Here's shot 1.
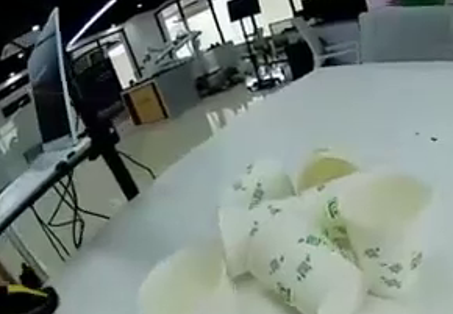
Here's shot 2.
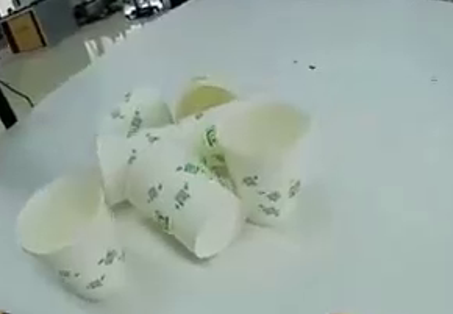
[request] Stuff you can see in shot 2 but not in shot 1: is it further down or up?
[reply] down
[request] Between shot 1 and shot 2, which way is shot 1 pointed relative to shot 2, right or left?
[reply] left
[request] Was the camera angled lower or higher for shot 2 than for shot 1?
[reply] lower
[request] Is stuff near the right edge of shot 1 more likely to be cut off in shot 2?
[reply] no
